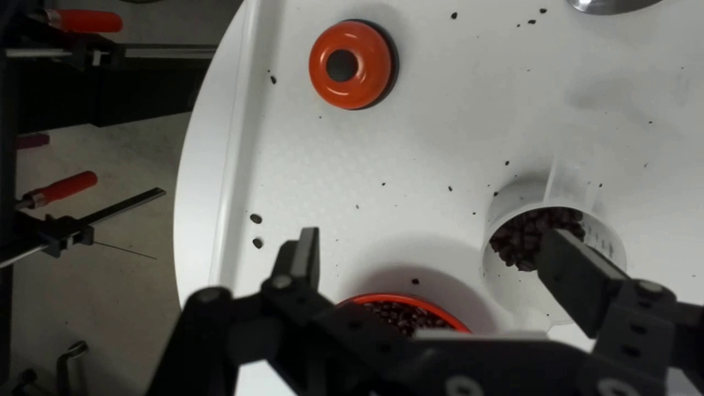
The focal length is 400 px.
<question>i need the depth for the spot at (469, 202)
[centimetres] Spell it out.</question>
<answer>thirty-four centimetres</answer>
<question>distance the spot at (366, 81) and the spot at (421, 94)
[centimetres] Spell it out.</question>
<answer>five centimetres</answer>
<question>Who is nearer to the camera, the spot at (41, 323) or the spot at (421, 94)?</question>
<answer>the spot at (421, 94)</answer>
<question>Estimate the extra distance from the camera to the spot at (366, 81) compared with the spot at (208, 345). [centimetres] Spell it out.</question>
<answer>twenty-one centimetres</answer>
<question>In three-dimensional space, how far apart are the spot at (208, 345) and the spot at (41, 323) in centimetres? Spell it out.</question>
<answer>two hundred twenty-six centimetres</answer>
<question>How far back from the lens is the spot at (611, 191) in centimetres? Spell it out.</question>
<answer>thirty-one centimetres</answer>
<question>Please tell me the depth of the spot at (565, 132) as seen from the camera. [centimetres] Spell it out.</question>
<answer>thirty-one centimetres</answer>
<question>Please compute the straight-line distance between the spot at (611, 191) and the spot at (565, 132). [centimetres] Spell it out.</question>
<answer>six centimetres</answer>
